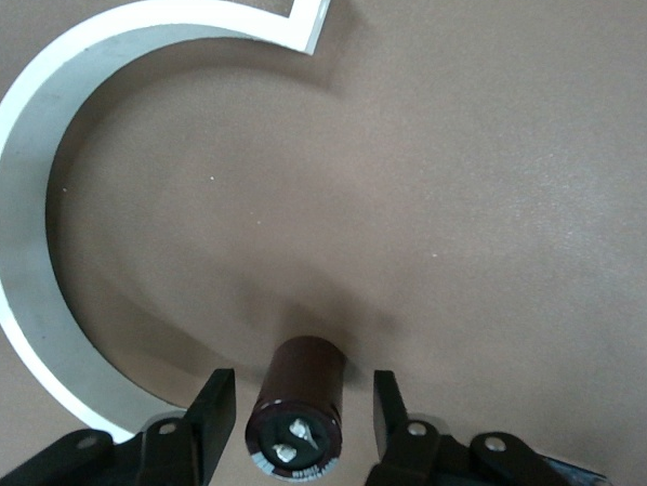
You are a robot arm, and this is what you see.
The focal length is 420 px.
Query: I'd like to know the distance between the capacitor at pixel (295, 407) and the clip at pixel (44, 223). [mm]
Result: 118 millimeters
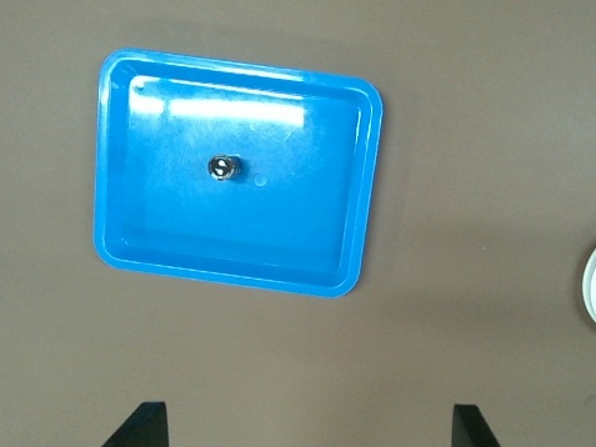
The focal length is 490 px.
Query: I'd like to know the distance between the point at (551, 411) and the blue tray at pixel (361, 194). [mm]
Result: 398 millimeters
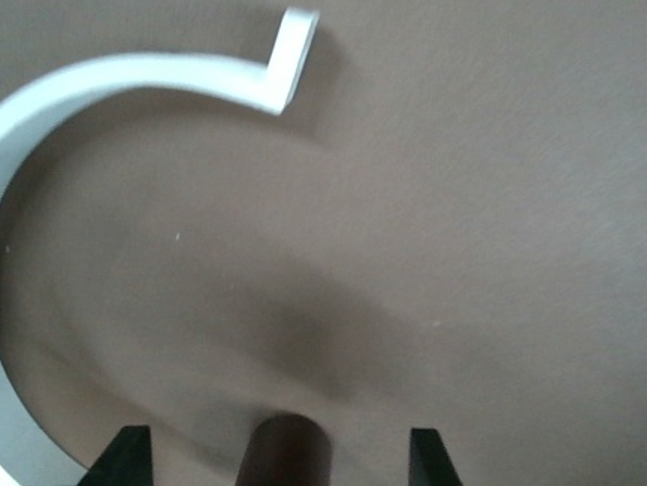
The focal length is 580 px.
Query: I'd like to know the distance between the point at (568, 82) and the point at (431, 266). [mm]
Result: 65 millimeters
